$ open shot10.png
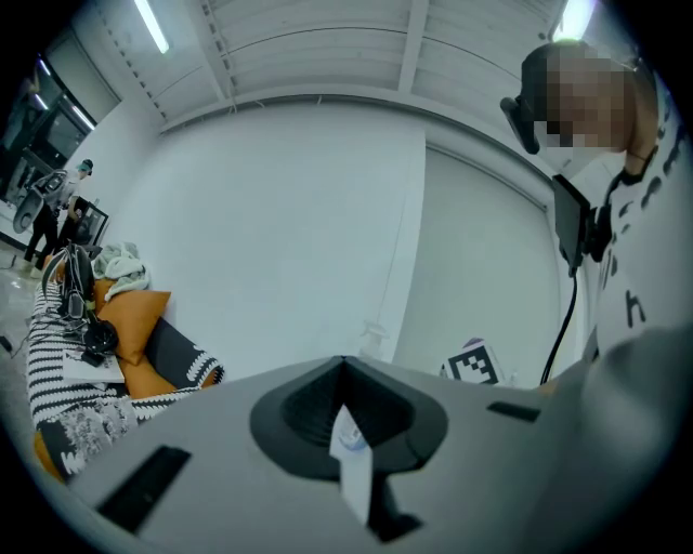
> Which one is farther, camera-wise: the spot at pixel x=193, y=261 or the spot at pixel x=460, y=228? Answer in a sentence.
Of the spot at pixel x=193, y=261 and the spot at pixel x=460, y=228, the more remote from the camera is the spot at pixel x=460, y=228.
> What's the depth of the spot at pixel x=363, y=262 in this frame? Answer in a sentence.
From the lens, the spot at pixel x=363, y=262 is about 66.7 centimeters away.
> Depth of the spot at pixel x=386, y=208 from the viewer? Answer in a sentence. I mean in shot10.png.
From the lens, the spot at pixel x=386, y=208 is about 73.9 centimeters away.
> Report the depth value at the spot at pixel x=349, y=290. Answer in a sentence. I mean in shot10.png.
The depth at the spot at pixel x=349, y=290 is 63.6 centimeters.
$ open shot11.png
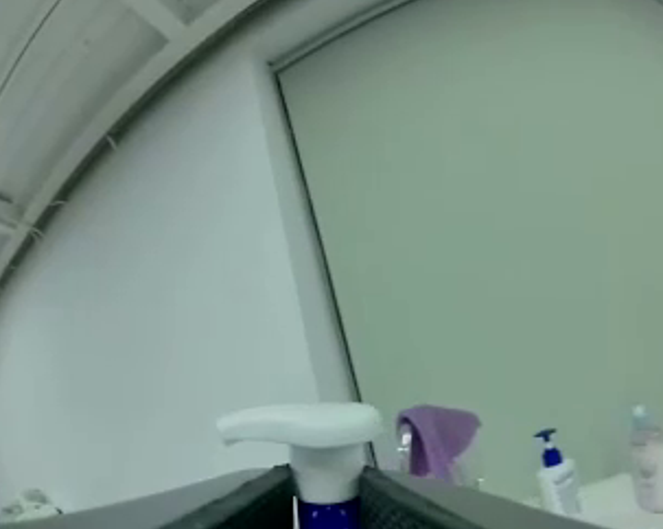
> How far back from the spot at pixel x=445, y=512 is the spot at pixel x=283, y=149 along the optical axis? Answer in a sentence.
Behind the spot at pixel x=445, y=512, at a greater camera distance, sits the spot at pixel x=283, y=149, by 107.4 centimeters.
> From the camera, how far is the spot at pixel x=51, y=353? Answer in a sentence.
The depth at the spot at pixel x=51, y=353 is 146.2 centimeters.
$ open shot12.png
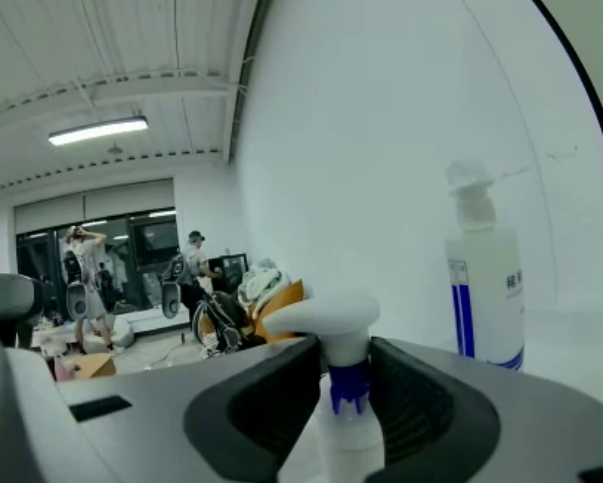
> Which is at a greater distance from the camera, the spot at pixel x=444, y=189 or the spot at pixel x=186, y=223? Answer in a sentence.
Between the spot at pixel x=444, y=189 and the spot at pixel x=186, y=223, the one lying at greater depth is the spot at pixel x=186, y=223.
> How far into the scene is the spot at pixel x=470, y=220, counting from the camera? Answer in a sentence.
From where the picture was taken, the spot at pixel x=470, y=220 is about 14.1 centimeters away.
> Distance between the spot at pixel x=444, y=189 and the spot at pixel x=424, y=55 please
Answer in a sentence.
Measured in 3D, the distance from the spot at pixel x=444, y=189 to the spot at pixel x=424, y=55 is 27.5 centimeters.
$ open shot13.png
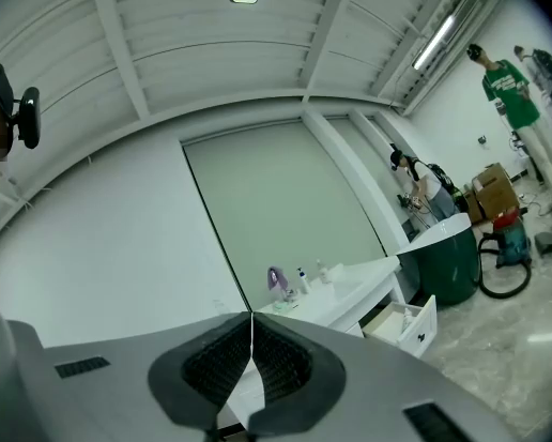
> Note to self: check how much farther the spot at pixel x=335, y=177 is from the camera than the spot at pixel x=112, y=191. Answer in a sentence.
The range offset of the spot at pixel x=335, y=177 beyond the spot at pixel x=112, y=191 is 85.5 centimeters.
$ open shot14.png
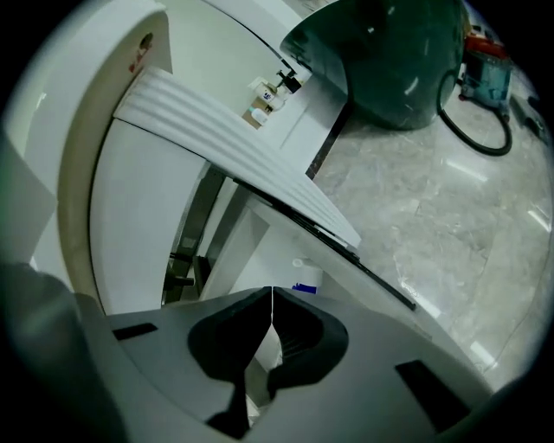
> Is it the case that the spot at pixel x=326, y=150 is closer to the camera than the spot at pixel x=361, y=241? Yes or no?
No
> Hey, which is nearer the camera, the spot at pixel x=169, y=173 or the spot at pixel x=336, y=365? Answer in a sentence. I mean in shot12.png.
Between the spot at pixel x=169, y=173 and the spot at pixel x=336, y=365, the one more in the foreground is the spot at pixel x=336, y=365.
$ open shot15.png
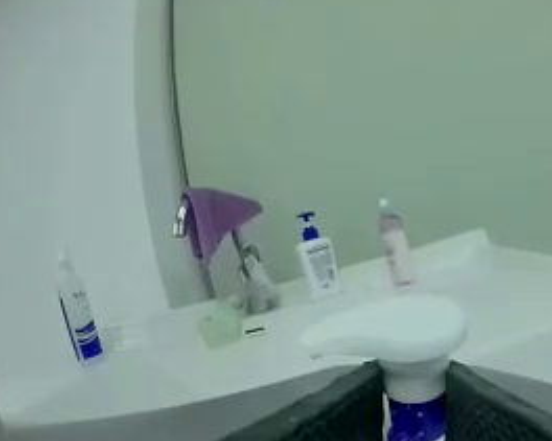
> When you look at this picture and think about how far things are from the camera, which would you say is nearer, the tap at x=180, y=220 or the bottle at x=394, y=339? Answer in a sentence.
Comparing the tap at x=180, y=220 and the bottle at x=394, y=339, the smaller distance from the camera belongs to the bottle.
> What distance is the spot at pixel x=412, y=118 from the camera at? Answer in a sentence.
The spot at pixel x=412, y=118 has a depth from the camera of 82.7 centimeters.
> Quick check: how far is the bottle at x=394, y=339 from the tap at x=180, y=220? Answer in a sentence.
The Euclidean distance from the bottle at x=394, y=339 to the tap at x=180, y=220 measures 55.6 centimeters.
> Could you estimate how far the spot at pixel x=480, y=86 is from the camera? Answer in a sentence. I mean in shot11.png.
The distance between the lens and the spot at pixel x=480, y=86 is 96.3 centimeters.
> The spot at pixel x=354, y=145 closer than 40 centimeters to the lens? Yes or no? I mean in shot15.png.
No
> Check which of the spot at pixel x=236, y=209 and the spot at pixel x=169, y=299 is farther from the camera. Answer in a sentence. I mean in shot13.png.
Out of the spot at pixel x=236, y=209 and the spot at pixel x=169, y=299, the one further from the camera is the spot at pixel x=236, y=209.
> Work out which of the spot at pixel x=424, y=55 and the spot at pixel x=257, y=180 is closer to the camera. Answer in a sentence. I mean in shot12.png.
Comparing the spot at pixel x=424, y=55 and the spot at pixel x=257, y=180, the smaller distance from the camera belongs to the spot at pixel x=424, y=55.
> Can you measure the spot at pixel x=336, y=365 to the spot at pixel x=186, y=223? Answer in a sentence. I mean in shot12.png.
distance from the spot at pixel x=336, y=365 to the spot at pixel x=186, y=223 is roughly 410.9 centimeters
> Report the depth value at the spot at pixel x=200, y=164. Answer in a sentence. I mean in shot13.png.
The distance between the lens and the spot at pixel x=200, y=164 is 143.2 centimeters.
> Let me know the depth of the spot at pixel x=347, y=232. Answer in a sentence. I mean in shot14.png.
The picture puts the spot at pixel x=347, y=232 at a depth of 37.6 centimeters.
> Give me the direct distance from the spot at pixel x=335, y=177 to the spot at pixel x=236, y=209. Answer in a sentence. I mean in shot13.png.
The straight-line distance between the spot at pixel x=335, y=177 and the spot at pixel x=236, y=209 is 119.6 centimeters.
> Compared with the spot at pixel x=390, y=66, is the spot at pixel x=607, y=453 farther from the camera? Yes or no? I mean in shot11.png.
No
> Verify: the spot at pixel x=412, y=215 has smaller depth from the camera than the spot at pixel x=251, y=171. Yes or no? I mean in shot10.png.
Yes
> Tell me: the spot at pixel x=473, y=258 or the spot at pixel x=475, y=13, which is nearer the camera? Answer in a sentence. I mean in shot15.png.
Between the spot at pixel x=473, y=258 and the spot at pixel x=475, y=13, the one more in the foreground is the spot at pixel x=473, y=258.
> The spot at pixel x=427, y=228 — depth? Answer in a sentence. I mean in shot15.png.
Judging by eye, the spot at pixel x=427, y=228 is 81.6 centimeters from the camera.
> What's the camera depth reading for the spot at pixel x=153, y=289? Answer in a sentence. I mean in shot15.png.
The camera is separated from the spot at pixel x=153, y=289 by 85.9 centimeters.
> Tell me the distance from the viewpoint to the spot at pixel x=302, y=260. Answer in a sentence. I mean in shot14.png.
The picture puts the spot at pixel x=302, y=260 at a depth of 12.5 centimeters.
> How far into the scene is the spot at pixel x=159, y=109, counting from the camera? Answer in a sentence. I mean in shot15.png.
Judging by eye, the spot at pixel x=159, y=109 is 98.7 centimeters from the camera.
